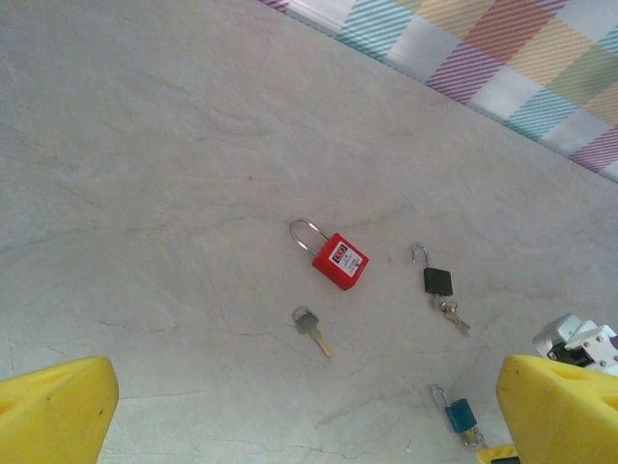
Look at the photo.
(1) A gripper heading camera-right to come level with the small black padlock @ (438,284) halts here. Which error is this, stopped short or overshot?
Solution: Stopped short.
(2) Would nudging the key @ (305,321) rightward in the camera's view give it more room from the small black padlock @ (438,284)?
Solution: No.
